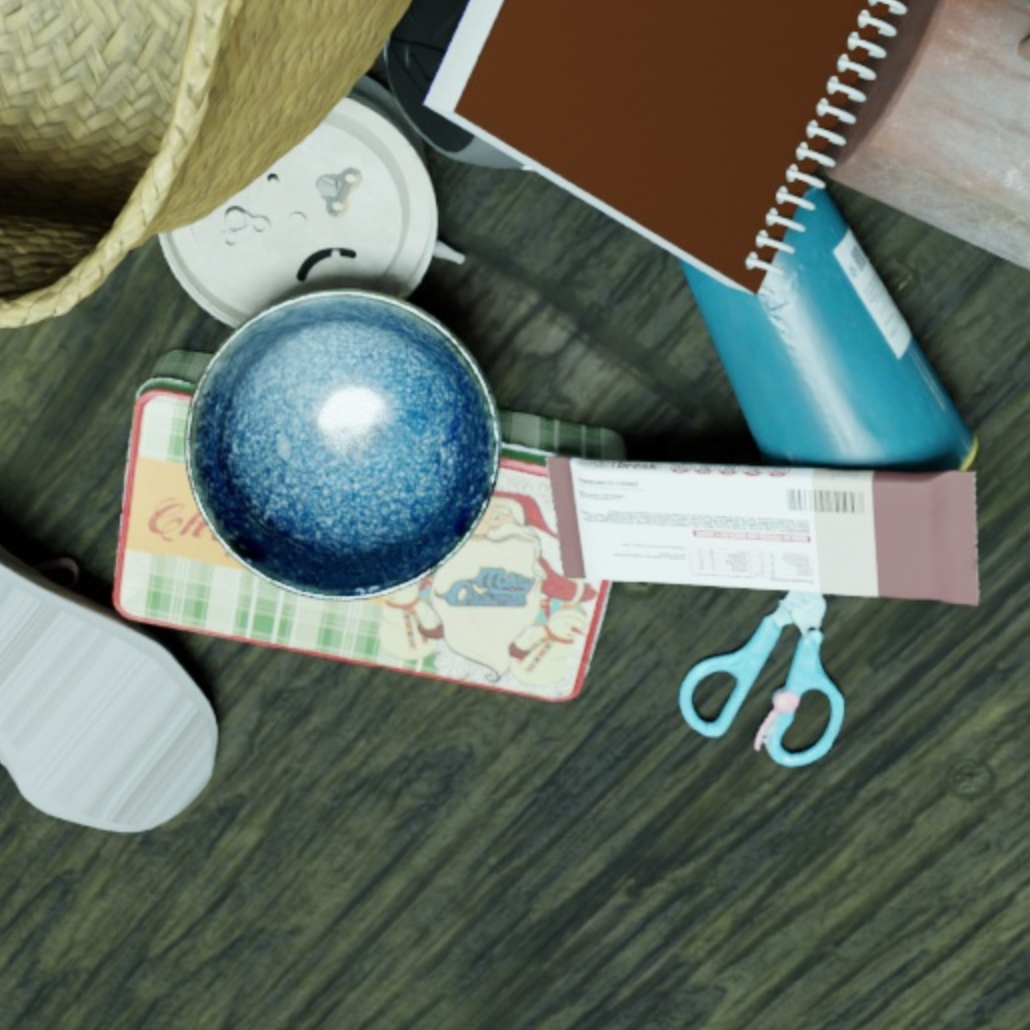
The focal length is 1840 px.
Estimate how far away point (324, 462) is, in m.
0.659
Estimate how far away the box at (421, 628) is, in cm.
76.4
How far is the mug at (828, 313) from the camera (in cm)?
69.5
